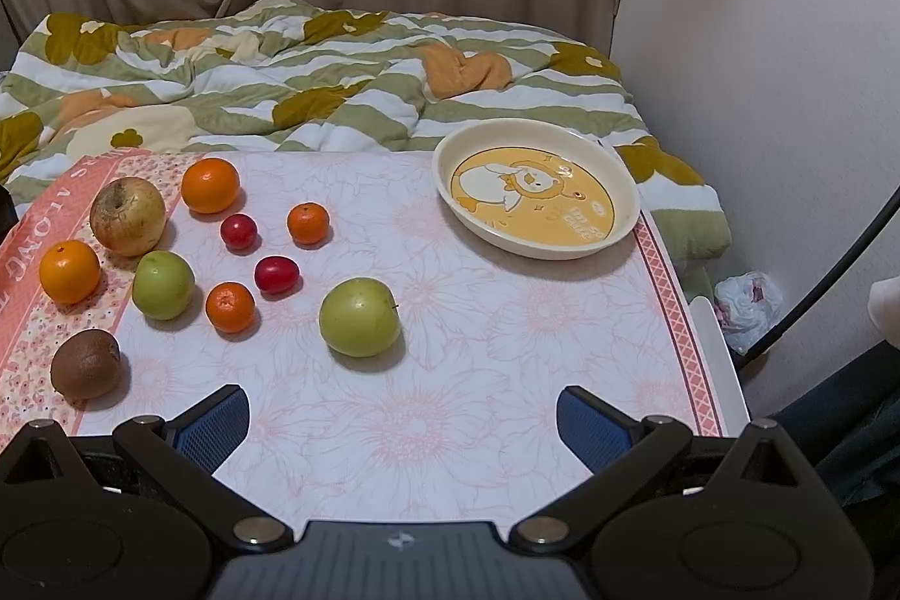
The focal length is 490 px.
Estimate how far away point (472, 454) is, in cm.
29.0
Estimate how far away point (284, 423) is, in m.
0.30
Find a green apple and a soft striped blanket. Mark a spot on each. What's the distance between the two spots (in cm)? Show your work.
Green apple: pixel (358, 311), depth ≈ 31.1 cm
Soft striped blanket: pixel (286, 73), depth ≈ 101.2 cm
Gap in the image plane ≈ 53.0 cm
Depth gap = 101.2 - 31.1 = 70.1 cm
Total distance = √(gap in the image plane² + depth gap²) = √(53.0² + 70.1²) = 87.9 cm
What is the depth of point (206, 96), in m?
0.95
